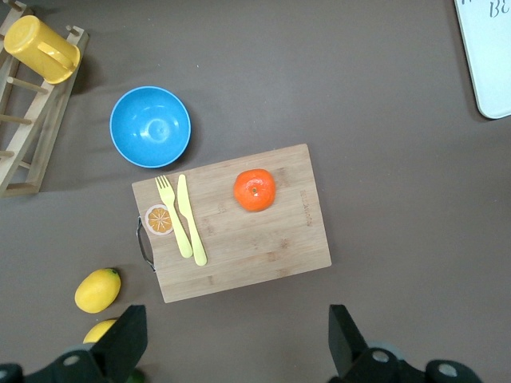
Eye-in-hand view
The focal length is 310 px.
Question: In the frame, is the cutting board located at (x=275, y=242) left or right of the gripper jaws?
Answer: right

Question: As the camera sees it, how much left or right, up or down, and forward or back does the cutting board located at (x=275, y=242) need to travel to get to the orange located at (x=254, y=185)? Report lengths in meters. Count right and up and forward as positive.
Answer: -0.040, 0.106, -0.063

